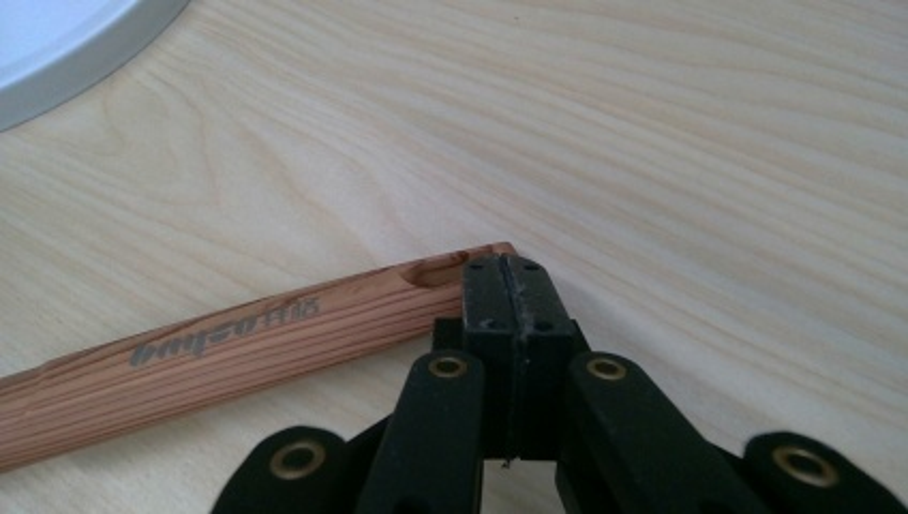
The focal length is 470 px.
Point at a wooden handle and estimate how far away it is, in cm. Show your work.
Position in the image: (142, 380)
Endpoints: (240, 307), (265, 386)
Apparent span = sqrt((265 - 240)**2 + (386 - 307)**2) = 83 px
True span ~ 2.0 cm
Depth = focal length * true span / apparent span = 470 * 2.0 / 83 = 11.3 cm
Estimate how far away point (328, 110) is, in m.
0.147
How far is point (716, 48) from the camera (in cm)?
15.2
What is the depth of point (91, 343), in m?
0.119
